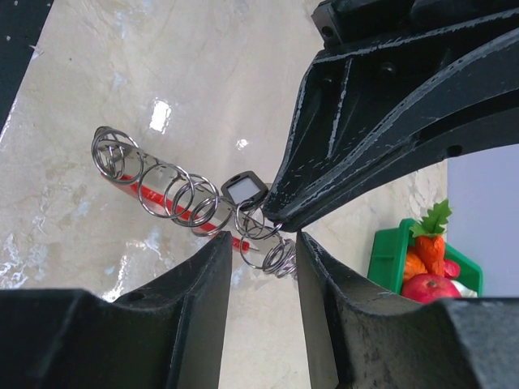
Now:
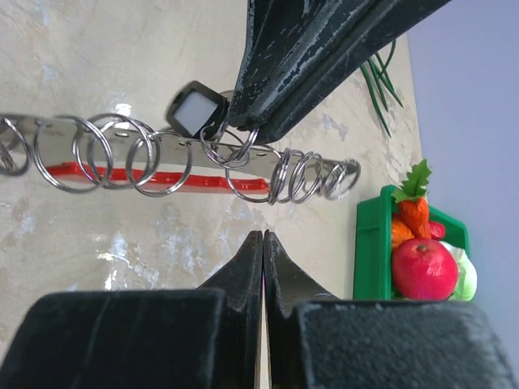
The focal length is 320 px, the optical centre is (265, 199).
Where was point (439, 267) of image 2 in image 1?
hidden
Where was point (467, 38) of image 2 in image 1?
hidden
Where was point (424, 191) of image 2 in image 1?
[442, 230]
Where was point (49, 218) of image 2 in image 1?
[100, 205]
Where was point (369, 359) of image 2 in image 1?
on the gripper
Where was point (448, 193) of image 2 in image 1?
[468, 234]
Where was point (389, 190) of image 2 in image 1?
[408, 223]
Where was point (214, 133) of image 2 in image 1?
moved
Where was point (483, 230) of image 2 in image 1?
[499, 276]
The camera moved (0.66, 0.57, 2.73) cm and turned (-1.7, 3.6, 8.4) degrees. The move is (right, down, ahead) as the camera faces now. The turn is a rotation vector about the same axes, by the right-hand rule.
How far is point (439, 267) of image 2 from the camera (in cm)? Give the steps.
Match in image 1: hidden, so can't triangulate
Depth ≈ 37.6 cm
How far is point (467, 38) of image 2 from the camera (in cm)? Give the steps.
Match in image 1: hidden, so can't triangulate
Depth ≈ 61.2 cm
